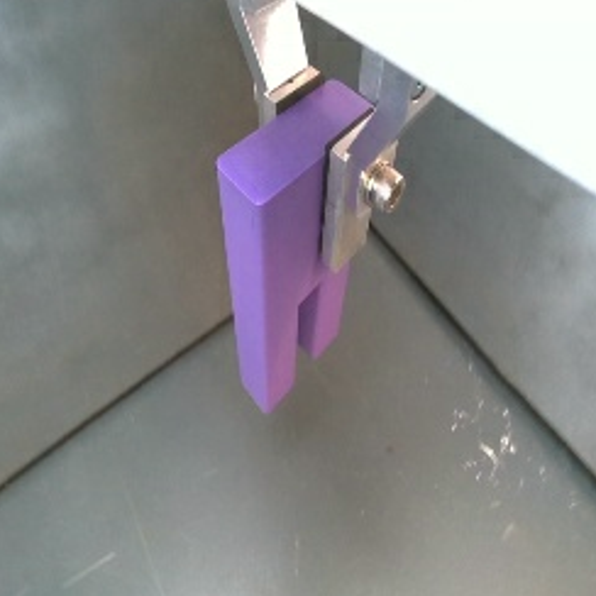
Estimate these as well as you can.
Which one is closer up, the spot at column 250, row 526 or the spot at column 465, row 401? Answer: spot at column 250, row 526
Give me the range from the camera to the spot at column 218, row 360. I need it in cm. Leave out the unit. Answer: 29.2
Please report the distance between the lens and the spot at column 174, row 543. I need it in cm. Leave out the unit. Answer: 23.3
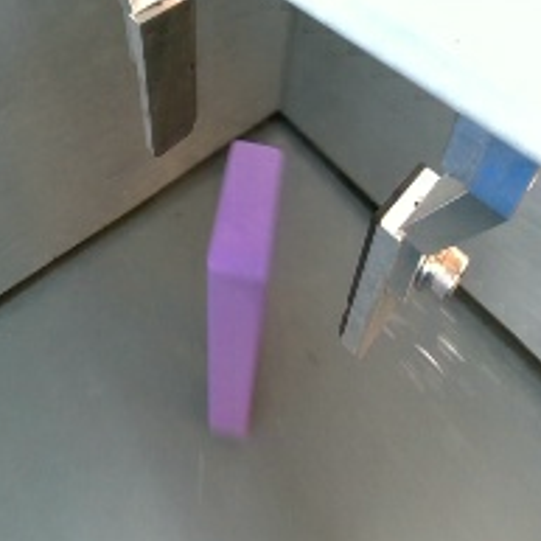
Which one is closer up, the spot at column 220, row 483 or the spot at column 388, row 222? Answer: spot at column 388, row 222
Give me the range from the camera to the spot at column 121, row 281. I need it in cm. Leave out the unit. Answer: 26.6
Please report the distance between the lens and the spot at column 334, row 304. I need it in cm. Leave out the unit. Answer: 27.5
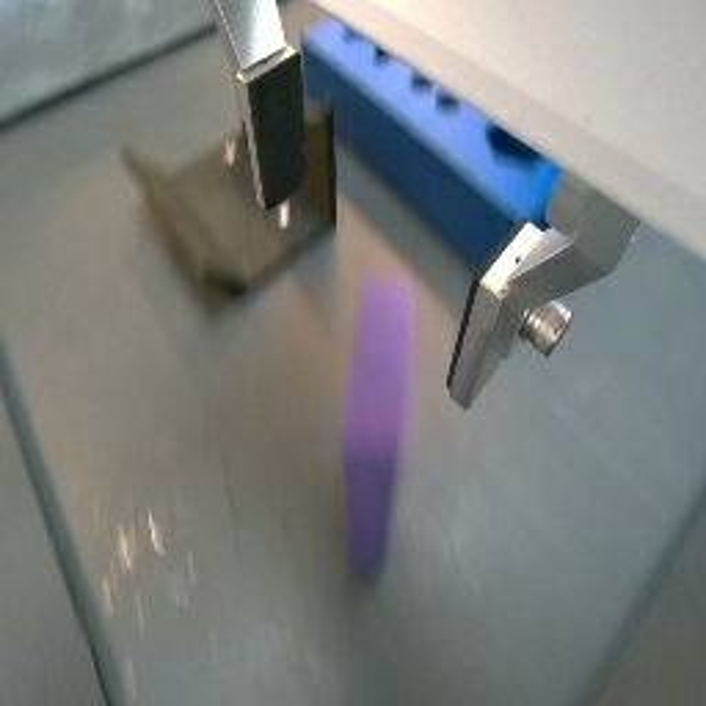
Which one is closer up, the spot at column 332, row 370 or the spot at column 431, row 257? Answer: spot at column 332, row 370
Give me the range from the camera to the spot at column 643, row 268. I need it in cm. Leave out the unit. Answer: 30.1
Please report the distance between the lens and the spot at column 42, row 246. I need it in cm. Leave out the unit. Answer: 32.1
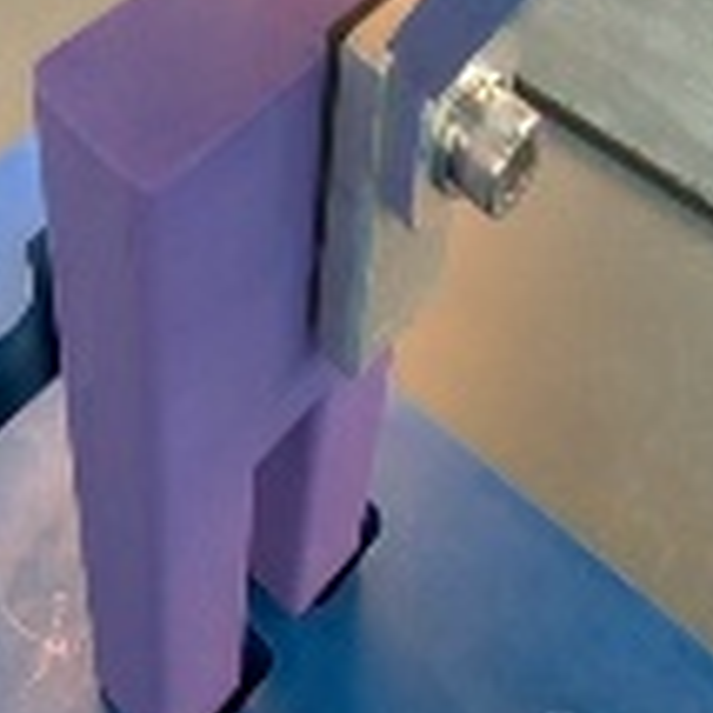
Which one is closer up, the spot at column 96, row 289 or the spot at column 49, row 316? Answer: spot at column 96, row 289
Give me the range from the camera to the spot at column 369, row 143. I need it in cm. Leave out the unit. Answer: 12.5
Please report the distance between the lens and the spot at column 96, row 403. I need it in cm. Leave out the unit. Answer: 13.8
